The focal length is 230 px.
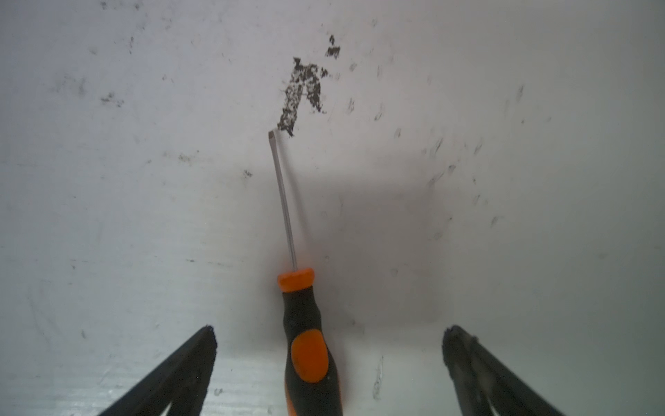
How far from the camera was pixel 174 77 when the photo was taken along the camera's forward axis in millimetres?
135

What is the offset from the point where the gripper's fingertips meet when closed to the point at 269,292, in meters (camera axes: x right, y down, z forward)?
(-0.033, -0.006, 0.032)

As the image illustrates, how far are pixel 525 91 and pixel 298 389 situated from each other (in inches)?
8.53

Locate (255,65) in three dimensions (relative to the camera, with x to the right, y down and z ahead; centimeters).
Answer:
(-4.6, -7.9, 14.1)

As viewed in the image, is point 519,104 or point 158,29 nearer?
point 158,29

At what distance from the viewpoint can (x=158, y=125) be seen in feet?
0.43

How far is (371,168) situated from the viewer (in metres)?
0.14

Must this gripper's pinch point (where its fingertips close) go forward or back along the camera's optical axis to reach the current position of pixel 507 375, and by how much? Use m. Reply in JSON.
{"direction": "back", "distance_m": 0.027}

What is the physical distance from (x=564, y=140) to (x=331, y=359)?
19.7 centimetres

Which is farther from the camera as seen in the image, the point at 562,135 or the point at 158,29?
the point at 562,135

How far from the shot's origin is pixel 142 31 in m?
0.14

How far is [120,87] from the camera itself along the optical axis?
0.13m

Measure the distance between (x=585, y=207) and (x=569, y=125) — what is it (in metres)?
0.05

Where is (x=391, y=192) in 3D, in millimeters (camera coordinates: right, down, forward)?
(36, -7, 140)

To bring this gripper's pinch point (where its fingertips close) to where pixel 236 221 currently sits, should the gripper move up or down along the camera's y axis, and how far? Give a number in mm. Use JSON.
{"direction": "up", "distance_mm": 42}

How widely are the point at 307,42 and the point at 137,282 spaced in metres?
0.16

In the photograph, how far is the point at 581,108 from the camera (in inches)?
6.39

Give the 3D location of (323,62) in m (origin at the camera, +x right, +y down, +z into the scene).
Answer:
(-0.005, -0.083, 0.146)

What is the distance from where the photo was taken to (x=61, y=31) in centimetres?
13.1

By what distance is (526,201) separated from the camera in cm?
14.9

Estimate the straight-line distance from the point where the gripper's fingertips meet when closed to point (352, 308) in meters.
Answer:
0.04

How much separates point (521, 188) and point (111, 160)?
0.794ft

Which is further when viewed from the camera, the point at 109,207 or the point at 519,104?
the point at 519,104

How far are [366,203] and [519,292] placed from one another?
0.10m

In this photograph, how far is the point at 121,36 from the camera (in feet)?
0.44
